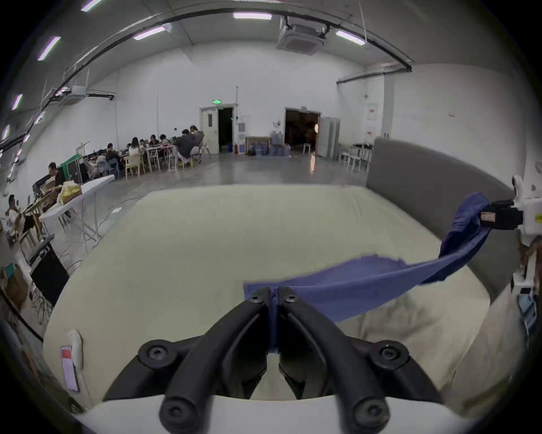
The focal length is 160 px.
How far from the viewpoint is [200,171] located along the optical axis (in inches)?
150.09

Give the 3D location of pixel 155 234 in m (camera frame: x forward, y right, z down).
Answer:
(0.635, -0.547, 0.080)

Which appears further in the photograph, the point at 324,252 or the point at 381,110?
the point at 381,110

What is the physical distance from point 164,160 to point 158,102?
119.60 inches

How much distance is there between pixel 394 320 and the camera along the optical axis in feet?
1.011

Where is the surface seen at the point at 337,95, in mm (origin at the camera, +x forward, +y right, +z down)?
(5624, 3072, -5646)

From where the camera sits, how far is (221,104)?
5.210 metres

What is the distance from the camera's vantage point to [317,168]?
4.478 m

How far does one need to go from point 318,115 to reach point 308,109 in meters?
0.572

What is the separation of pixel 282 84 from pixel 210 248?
7.281 m

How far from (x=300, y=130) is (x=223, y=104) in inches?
141.43

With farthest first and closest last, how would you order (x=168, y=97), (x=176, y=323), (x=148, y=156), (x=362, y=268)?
(x=168, y=97)
(x=148, y=156)
(x=362, y=268)
(x=176, y=323)

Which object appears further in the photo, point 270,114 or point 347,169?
point 270,114

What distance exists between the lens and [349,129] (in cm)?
652.3

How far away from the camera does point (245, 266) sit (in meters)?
0.517

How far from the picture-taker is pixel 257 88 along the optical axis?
5.098 m

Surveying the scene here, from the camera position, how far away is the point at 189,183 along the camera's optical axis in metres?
2.891

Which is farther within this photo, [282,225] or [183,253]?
[282,225]

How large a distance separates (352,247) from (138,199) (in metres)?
3.097

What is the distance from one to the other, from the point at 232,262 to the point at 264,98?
6964 mm

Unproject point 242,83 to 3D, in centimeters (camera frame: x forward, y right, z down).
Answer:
(489.3, -113.2, -535.4)

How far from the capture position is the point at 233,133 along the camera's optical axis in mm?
5888

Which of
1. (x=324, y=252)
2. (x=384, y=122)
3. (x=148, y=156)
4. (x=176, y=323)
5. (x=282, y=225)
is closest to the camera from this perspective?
(x=176, y=323)
